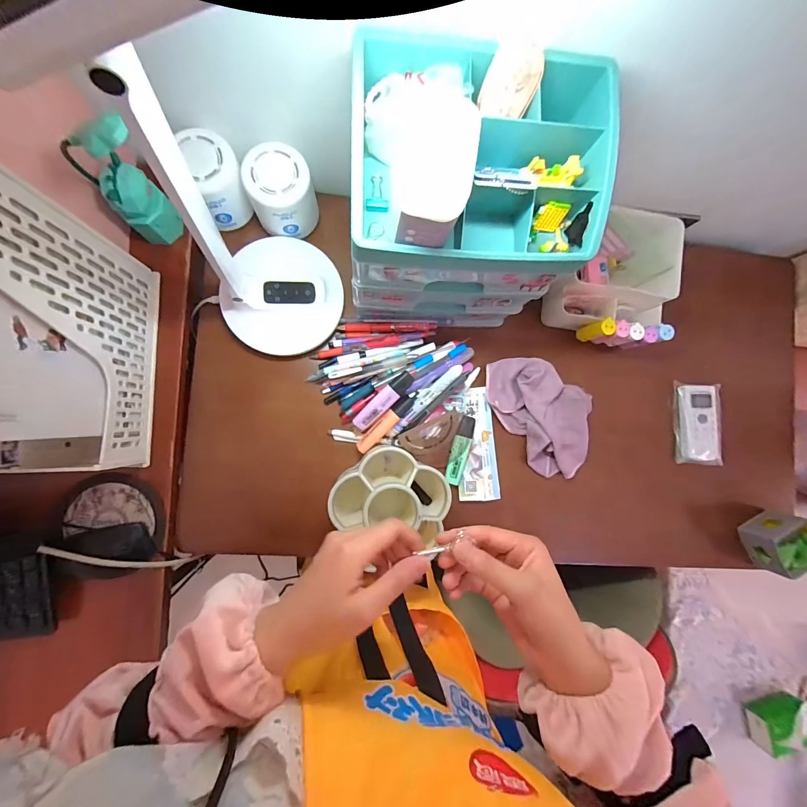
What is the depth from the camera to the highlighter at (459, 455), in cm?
53.4
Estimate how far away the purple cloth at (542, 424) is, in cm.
54.4
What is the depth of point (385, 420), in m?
0.503
